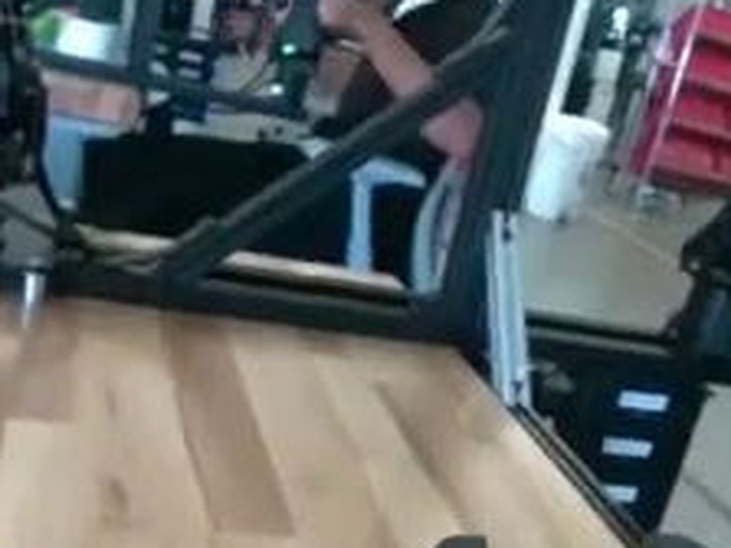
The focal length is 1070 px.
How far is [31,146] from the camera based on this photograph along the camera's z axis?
0.738 m

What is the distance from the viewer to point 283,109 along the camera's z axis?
1880 millimetres

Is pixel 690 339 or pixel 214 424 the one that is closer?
pixel 214 424

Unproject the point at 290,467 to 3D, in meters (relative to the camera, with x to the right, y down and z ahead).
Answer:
(-0.039, 0.103, 0.563)

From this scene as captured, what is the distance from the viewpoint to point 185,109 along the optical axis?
1919 millimetres

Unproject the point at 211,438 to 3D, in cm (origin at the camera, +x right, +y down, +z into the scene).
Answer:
(-8.2, 8.9, 57.9)

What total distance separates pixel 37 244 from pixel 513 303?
33.4 centimetres

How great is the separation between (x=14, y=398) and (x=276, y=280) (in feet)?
0.943

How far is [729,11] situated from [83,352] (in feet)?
13.925

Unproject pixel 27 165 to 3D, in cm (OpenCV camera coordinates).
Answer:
(-22.3, -6.9, 75.2)

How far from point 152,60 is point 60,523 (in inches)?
62.39

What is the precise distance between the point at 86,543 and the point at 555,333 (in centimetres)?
50.0

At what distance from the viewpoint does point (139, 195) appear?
1830 millimetres

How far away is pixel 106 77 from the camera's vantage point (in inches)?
70.89

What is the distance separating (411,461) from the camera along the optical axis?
60.6cm

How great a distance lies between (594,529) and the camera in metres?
0.568

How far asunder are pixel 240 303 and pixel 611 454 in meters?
0.337

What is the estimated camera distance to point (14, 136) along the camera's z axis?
28.35 inches

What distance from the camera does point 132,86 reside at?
5.942ft
